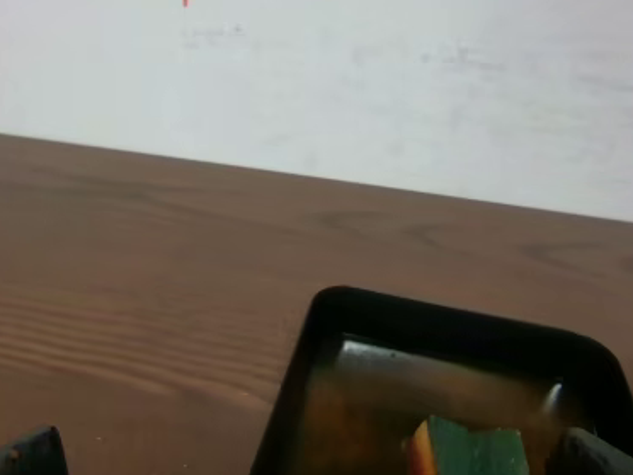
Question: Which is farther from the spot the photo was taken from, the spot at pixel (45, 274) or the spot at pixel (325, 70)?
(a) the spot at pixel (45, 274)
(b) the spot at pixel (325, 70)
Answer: (b) the spot at pixel (325, 70)

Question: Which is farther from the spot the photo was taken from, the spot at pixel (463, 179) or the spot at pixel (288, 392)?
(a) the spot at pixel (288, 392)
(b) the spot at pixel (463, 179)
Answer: (b) the spot at pixel (463, 179)

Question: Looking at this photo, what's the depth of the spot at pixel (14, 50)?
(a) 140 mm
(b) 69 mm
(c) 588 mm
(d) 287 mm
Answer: (c) 588 mm

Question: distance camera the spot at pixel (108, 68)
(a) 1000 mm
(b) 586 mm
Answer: (b) 586 mm

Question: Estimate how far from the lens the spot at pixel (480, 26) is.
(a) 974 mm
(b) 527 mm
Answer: (b) 527 mm

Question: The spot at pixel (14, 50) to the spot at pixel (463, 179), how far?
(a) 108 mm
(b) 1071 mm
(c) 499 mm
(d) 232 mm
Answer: (c) 499 mm

